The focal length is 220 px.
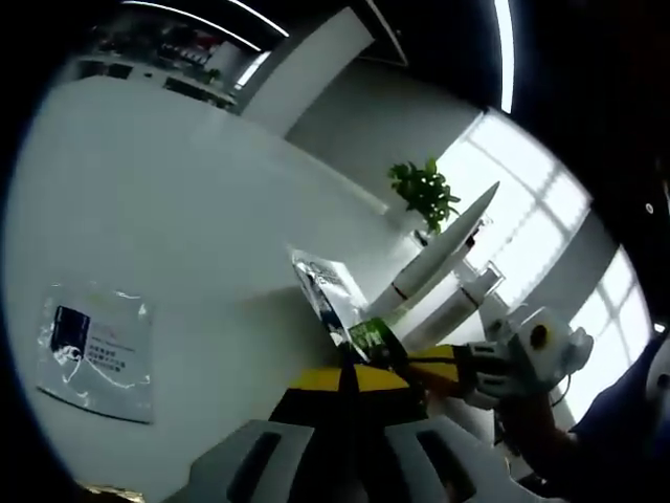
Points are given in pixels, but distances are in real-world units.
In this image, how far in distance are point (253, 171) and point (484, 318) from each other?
2.277 m

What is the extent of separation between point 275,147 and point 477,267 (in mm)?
2090

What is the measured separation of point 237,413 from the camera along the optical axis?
0.070 meters

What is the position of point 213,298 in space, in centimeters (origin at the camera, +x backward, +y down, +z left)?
(-10.7, 1.9, 7.4)

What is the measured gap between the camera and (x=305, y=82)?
1.926 m

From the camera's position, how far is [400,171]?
94.0 centimetres

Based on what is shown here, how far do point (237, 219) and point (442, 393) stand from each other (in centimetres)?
24.2

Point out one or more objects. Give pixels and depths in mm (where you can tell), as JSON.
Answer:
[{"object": "white table", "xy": [157, 199]}, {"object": "green-and-black sachet", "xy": [333, 299]}, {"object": "potted plant", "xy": [422, 196], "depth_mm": 858}, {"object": "dark label", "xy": [71, 328]}]

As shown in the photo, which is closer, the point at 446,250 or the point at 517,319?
the point at 446,250

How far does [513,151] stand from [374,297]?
102.49 inches

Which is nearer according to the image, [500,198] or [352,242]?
[352,242]

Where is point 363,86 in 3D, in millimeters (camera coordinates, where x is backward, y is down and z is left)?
(-2337, -2446, -256)

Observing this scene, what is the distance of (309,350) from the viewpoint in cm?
12.8

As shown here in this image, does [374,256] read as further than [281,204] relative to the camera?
Yes

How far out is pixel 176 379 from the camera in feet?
0.201

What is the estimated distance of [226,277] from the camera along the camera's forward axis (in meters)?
0.126

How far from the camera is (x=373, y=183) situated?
2.350m

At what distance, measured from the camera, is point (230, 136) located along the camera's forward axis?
378 mm
